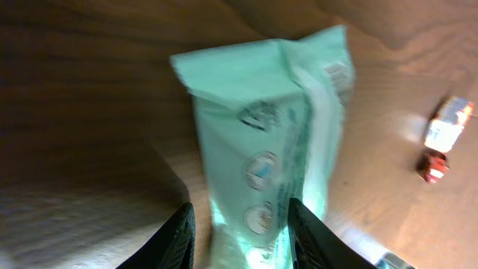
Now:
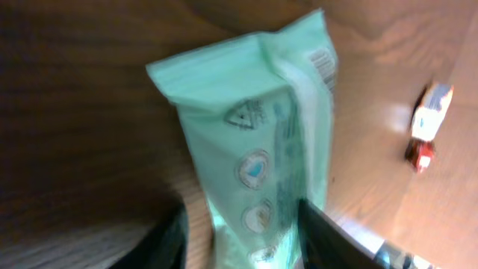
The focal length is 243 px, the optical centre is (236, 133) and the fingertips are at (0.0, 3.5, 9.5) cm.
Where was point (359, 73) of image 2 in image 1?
[380, 81]
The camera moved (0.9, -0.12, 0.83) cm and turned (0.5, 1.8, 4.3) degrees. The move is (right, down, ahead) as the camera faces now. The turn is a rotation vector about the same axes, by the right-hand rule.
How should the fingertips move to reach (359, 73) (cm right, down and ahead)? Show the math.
Same point in image 1: (380, 81)
Lens distortion: small
Corrected for the turn = (380, 81) rotated by (-0.5, -1.8, -4.3) degrees = (365, 74)
Parallax in x = 365 - 359 = 6 px, too small to triangulate
Depth ≈ 18.4 cm
Right of the camera = (x - centre x) × depth / focal length = (359 - 236) × 18.4 / 243 = 9.3 cm
Down from the camera = (y - centre y) × depth / focal length = (73 - 133) × 18.4 / 243 = -4.5 cm
From the fingertips = (right, down, depth) - fingertips = (9.3, -4.5, 18.4) - (0.0, 3.5, 9.5) = (9.3, -8.0, 8.9) cm
If I closed now, would that point be between the fingertips? no
